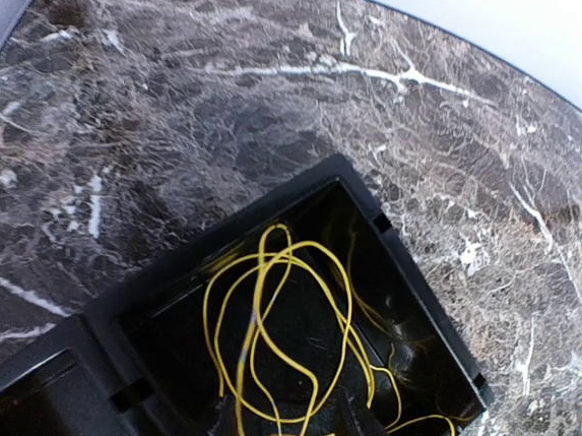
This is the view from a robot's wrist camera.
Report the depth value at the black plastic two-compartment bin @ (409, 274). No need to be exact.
~5 in
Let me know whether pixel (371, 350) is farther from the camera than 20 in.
No
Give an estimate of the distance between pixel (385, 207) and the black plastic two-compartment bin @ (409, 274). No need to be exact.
~4 in
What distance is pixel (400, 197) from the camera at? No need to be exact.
~10 in
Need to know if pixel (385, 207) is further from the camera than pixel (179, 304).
Yes
